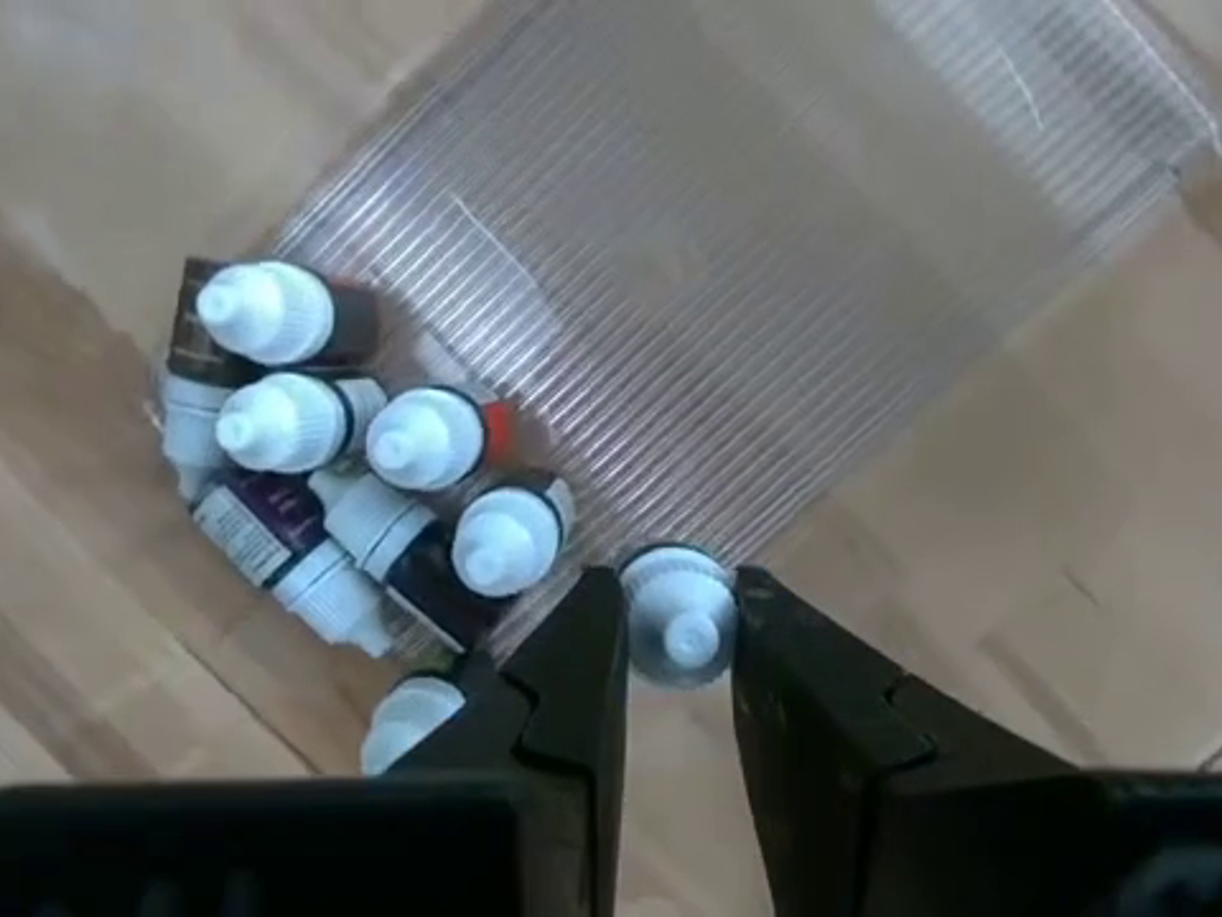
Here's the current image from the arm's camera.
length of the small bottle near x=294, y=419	26 millimetres
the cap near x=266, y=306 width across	22 millimetres
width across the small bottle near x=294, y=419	16 millimetres
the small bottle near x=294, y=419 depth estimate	140 millimetres
